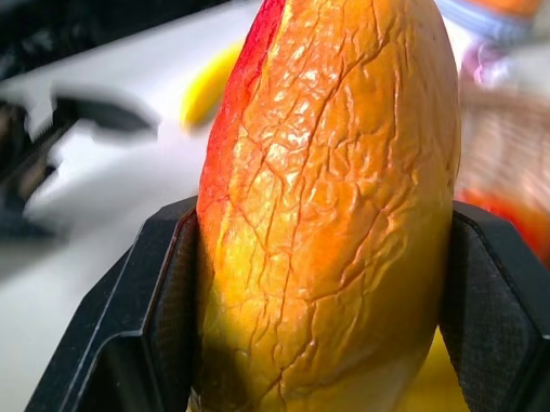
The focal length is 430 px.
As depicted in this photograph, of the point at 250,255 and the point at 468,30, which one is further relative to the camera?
the point at 468,30

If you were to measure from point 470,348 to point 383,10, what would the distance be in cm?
5.9

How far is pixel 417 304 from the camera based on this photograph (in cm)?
7.2

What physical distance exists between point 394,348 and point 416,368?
0.01 m

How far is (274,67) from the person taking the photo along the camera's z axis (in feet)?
0.24

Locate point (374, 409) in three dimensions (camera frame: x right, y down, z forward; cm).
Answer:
(1.7, 3.4, 7.4)

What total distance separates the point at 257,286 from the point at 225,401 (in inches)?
0.80

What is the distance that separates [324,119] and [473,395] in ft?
0.17

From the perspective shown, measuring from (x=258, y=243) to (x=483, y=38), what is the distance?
40.7 cm

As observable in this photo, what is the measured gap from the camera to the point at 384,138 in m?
0.07

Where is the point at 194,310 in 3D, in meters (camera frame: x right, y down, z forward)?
(-0.014, 0.018, 0.074)

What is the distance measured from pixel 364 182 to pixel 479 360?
35mm

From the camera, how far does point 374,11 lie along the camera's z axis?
7.1cm

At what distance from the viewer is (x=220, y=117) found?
0.08 metres

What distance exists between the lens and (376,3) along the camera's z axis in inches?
2.82

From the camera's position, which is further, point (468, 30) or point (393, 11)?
point (468, 30)

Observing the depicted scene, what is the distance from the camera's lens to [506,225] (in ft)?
0.25

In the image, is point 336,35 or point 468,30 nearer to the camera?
point 336,35

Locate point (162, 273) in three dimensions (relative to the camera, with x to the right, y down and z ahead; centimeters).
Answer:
(-1.7, 1.0, 6.4)

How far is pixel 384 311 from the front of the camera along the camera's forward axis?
67 mm

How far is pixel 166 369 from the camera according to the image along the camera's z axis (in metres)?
0.06
